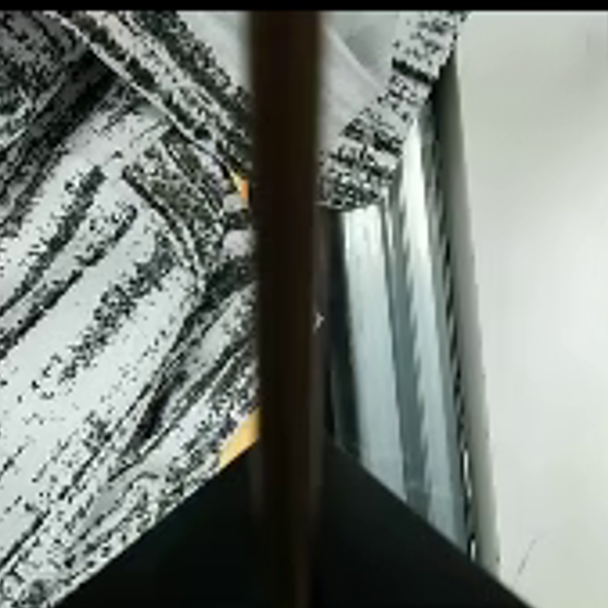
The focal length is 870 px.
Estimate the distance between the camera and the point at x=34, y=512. 0.215 m
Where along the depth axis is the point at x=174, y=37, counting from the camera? 0.222 m
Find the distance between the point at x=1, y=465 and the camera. 0.212 m
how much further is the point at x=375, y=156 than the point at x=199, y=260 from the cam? 0.045 m
